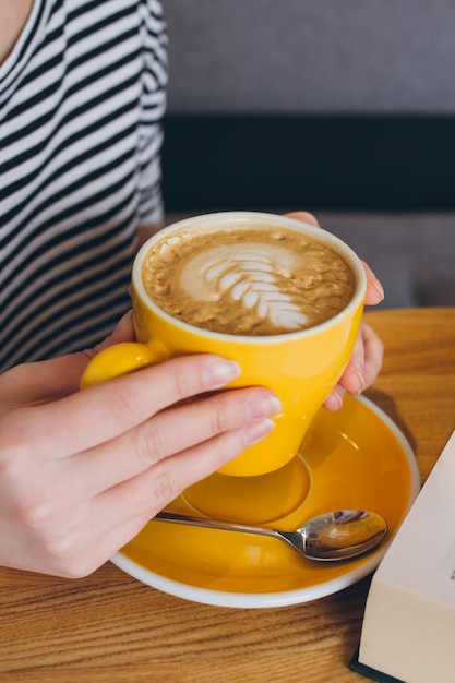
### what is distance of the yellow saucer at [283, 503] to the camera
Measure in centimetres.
46.6 centimetres

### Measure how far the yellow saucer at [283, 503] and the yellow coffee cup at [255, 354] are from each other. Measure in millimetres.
90 millimetres

